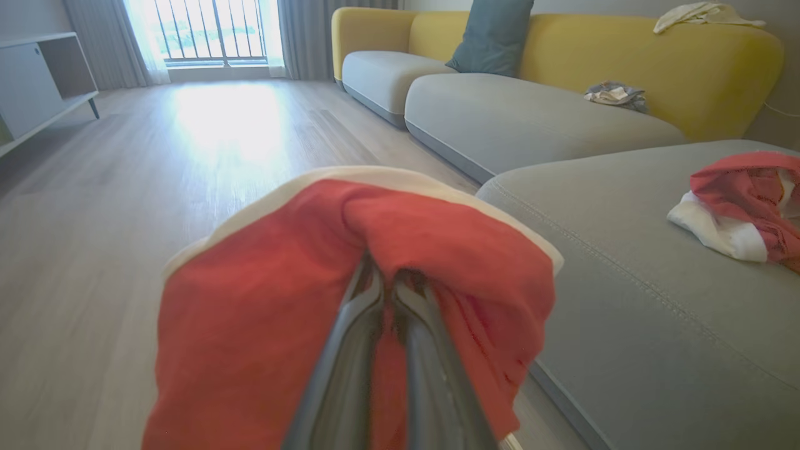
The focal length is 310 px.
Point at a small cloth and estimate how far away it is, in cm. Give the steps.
Pixel: (609, 92)
Endpoints: (588, 88), (645, 100)
Apparent size = sqrt((645 - 588)**2 + (100 - 88)**2) = 58 px
True size ~ 19.0 cm
Depth = focal length * true size / apparent size = 310 * 19.0 / 58 = 101.6 cm
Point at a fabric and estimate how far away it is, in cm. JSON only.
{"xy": [257, 282], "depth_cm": 10.3}
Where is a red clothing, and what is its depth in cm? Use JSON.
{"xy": [737, 185], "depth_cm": 36.8}
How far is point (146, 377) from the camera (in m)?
0.561
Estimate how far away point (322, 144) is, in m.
1.594
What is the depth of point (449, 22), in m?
2.044
